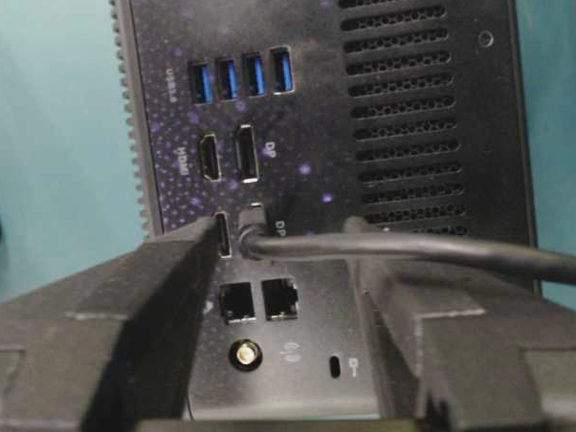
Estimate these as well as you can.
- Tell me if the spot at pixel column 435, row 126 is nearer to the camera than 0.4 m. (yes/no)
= Yes
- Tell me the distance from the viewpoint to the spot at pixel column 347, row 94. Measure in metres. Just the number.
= 0.181
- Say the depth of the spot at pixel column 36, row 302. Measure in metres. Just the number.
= 0.091
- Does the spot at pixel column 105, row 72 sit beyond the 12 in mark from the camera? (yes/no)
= Yes
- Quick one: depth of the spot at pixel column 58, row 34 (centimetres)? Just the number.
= 38.7
